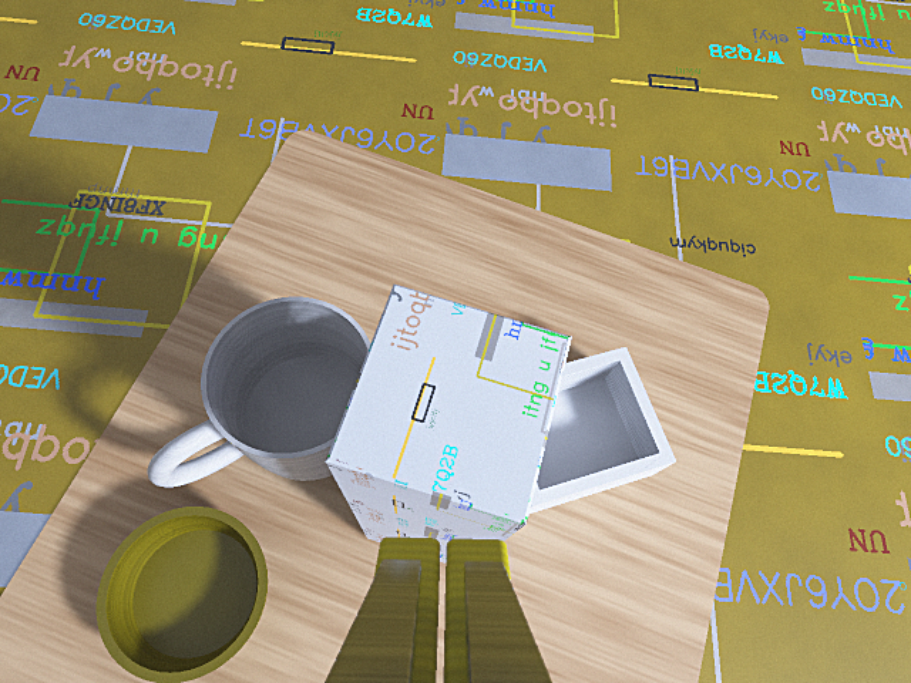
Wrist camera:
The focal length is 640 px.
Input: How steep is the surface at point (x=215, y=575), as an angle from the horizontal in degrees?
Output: 0
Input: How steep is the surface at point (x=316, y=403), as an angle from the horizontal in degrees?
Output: 0
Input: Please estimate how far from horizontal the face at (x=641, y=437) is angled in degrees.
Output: 90
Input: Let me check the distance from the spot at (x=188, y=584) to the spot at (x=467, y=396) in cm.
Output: 20.8
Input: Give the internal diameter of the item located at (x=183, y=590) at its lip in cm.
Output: 6.3
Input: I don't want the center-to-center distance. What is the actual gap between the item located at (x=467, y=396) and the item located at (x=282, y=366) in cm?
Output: 1.2
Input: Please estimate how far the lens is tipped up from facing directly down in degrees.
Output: 23
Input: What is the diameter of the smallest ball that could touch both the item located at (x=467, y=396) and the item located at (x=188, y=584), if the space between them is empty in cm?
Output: 4.5
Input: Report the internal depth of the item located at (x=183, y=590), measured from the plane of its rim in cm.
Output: 1.8
